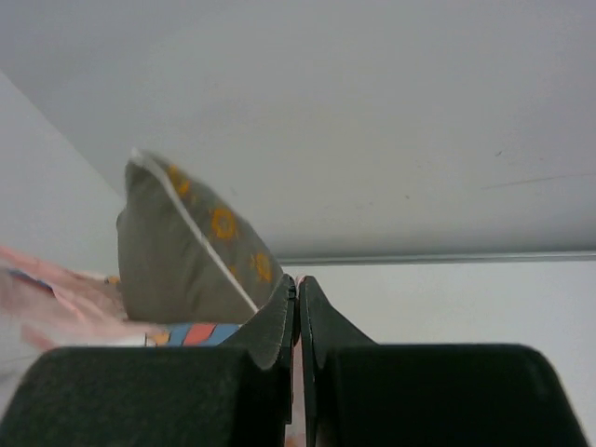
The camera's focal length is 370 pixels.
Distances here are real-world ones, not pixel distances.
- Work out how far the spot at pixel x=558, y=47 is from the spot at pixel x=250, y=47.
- About 41.5 cm.
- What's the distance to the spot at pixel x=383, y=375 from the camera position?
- About 3.2 cm.
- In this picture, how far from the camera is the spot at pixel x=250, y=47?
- About 56.0 cm.
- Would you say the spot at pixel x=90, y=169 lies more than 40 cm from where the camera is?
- Yes.
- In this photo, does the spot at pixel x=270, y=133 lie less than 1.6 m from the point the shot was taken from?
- Yes.
